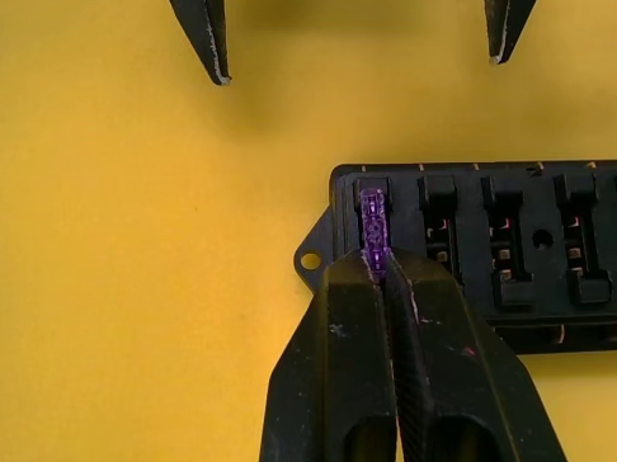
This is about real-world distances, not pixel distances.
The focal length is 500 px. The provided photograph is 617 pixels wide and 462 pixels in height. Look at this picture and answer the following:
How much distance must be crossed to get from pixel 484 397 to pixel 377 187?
0.06 meters

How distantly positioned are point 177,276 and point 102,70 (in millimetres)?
67

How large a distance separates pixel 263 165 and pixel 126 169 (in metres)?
0.04

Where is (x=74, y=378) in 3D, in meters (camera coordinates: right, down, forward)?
(-0.060, 0.038, 0.131)

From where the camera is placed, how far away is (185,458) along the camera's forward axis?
0.416 feet

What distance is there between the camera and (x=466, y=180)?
11.4 centimetres

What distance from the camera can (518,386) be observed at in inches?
2.51

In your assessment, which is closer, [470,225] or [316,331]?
[316,331]

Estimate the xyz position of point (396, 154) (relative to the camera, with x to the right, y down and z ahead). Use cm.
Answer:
(2.6, -2.2, 14.5)

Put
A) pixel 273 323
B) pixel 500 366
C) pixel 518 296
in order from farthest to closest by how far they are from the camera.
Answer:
pixel 273 323, pixel 518 296, pixel 500 366

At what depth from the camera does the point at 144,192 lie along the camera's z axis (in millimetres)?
141

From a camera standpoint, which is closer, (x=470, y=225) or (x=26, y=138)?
(x=470, y=225)

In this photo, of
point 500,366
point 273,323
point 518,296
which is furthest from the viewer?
point 273,323

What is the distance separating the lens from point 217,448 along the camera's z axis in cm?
12.7

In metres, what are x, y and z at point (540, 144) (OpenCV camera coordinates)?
(0.070, -0.026, 0.146)

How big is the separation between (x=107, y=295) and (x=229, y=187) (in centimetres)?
4.3

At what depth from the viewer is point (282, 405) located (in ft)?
0.20

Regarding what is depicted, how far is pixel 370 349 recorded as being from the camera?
6.5cm

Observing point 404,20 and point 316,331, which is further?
point 404,20

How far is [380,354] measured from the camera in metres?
0.06

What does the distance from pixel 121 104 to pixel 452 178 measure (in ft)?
0.32

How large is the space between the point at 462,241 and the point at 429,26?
0.08 m

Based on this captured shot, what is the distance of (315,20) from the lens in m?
0.15
